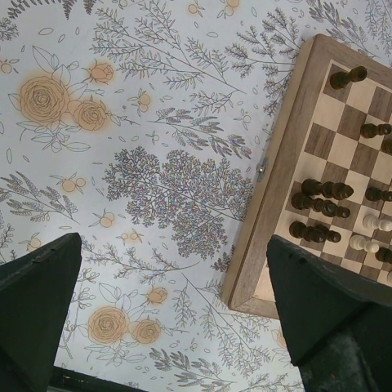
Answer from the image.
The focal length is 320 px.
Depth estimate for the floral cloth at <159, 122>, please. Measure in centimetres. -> approximately 30.3 cm
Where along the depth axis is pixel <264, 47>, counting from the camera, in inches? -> approximately 12.9 in
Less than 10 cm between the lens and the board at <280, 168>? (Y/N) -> N
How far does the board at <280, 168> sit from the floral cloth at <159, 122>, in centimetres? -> approximately 12.7 cm
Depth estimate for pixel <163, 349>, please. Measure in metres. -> approximately 0.331 m
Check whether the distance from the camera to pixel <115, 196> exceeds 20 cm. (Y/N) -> Y
